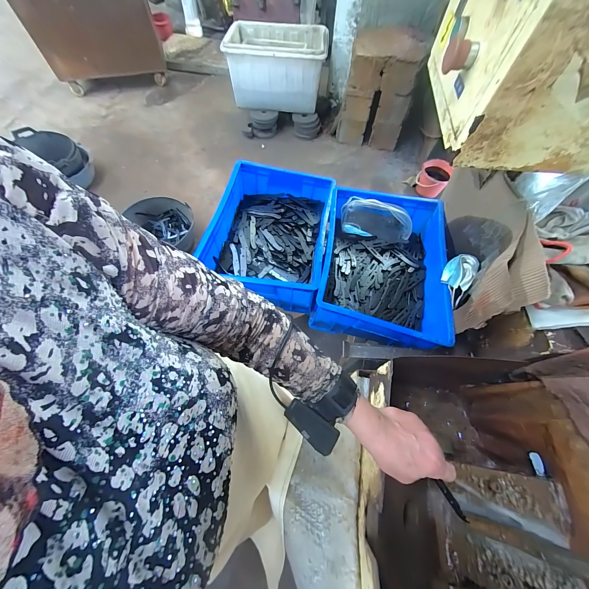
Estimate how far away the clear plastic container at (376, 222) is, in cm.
73.6
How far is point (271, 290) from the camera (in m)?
0.638
